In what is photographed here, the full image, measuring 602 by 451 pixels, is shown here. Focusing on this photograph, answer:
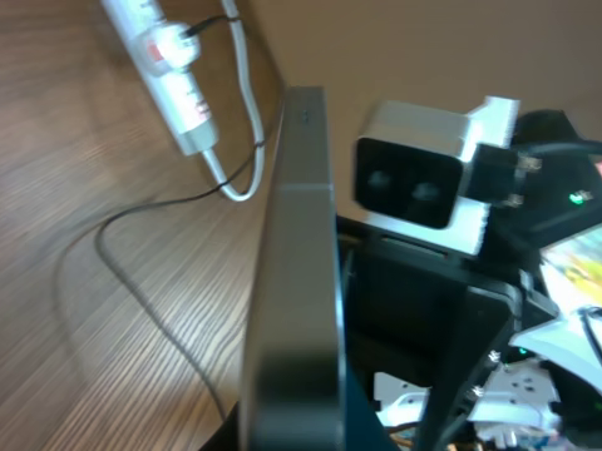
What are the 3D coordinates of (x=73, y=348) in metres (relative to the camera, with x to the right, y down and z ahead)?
(-0.190, 0.103, 0.340)

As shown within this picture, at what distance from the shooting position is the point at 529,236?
8.88 inches

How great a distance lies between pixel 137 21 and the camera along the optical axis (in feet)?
1.52

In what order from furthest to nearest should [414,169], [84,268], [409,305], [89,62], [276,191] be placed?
[89,62] > [84,268] > [409,305] > [414,169] > [276,191]

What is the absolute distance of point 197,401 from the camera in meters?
0.46

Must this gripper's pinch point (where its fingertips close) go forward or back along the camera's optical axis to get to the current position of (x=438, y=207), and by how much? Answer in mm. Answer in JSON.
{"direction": "forward", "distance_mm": 63}

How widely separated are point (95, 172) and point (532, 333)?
408mm

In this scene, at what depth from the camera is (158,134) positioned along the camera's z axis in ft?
1.60

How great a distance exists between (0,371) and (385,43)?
0.77 metres

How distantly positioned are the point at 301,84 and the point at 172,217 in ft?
1.69

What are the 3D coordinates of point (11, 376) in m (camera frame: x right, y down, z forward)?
(-0.210, 0.110, 0.295)

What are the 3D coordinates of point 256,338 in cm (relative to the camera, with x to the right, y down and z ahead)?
(-0.7, 1.7, 6.1)

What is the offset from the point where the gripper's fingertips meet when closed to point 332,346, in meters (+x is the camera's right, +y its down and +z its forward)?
(0.004, -0.016, -0.035)

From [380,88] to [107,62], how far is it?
0.55 m

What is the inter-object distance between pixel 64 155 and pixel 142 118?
120mm

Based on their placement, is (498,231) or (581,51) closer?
(498,231)

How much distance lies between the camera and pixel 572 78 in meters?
0.73

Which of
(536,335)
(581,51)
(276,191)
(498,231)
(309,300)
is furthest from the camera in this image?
(581,51)

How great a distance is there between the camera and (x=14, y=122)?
13.22 inches

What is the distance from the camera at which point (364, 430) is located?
0.06 metres

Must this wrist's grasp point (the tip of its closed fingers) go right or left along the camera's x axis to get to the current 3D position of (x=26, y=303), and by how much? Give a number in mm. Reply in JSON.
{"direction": "left", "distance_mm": 213}

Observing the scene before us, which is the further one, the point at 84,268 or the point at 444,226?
the point at 84,268

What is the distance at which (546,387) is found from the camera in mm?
419

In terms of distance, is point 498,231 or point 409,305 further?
point 498,231

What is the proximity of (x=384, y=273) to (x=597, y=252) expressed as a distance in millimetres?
2692

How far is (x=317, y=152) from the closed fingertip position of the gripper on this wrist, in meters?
0.05

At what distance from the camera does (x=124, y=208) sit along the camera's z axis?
420 mm
